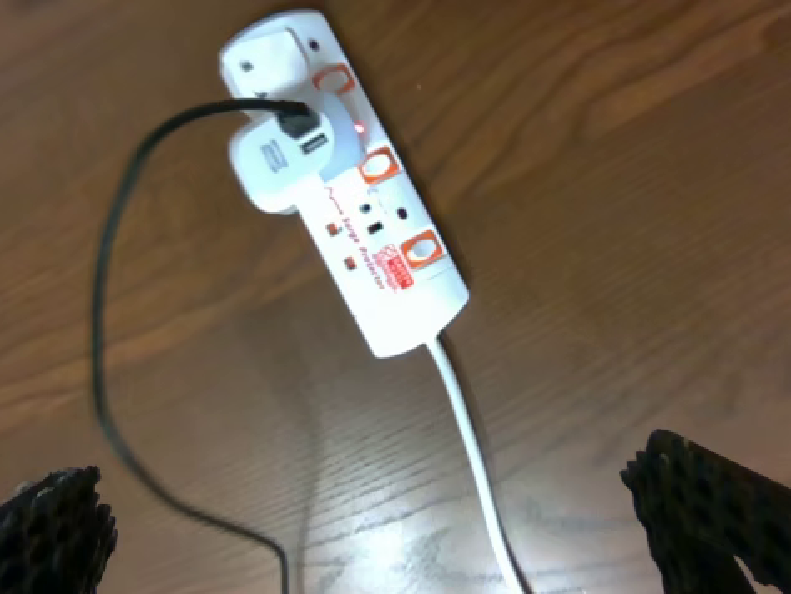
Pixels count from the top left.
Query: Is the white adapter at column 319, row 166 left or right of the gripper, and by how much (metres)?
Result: left: 0.015 m
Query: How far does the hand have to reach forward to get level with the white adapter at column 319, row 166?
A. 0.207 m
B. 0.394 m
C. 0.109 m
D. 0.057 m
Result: A.
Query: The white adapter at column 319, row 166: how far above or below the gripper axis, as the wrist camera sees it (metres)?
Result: up: 0.018 m
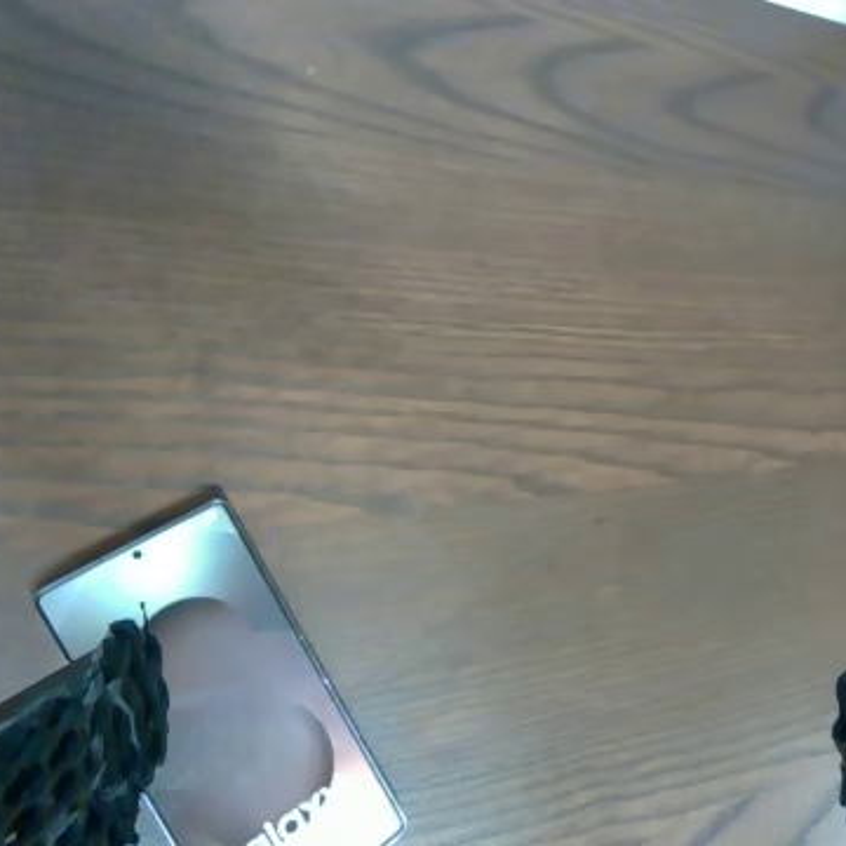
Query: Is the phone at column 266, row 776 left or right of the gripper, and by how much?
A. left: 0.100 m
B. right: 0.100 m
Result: A.
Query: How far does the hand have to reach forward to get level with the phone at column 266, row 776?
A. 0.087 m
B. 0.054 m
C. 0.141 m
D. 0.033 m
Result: C.
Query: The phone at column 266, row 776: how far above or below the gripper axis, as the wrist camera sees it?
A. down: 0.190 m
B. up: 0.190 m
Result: A.
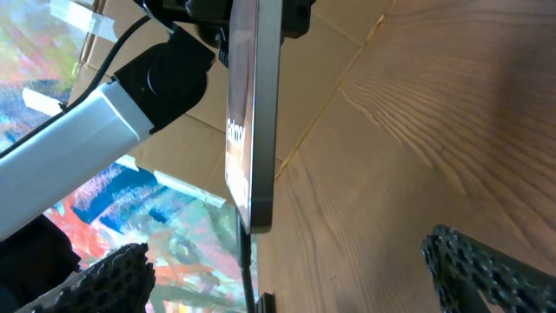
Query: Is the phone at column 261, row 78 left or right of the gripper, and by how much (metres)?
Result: left: 0.004 m
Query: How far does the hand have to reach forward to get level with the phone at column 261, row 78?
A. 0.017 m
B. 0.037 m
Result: A.
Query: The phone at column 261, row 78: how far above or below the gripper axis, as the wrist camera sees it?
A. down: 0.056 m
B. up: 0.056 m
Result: B.
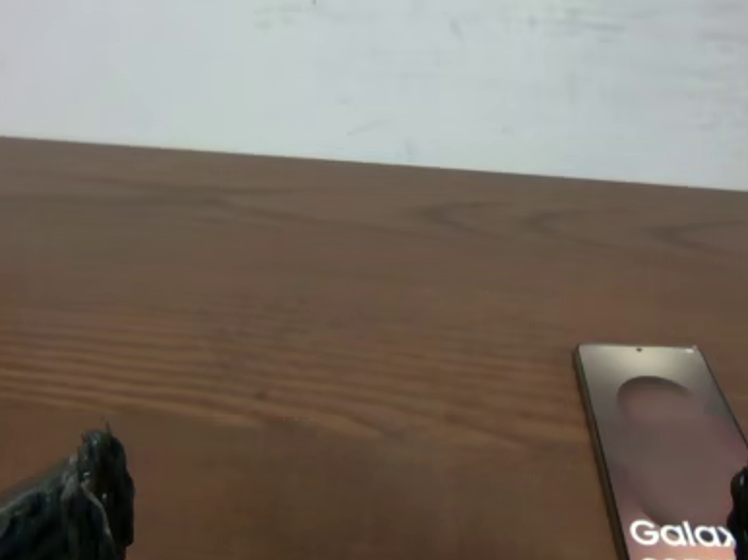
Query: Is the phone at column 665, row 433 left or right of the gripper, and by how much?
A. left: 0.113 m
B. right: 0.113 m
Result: B.
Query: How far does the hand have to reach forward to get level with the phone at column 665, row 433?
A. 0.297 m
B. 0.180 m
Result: B.
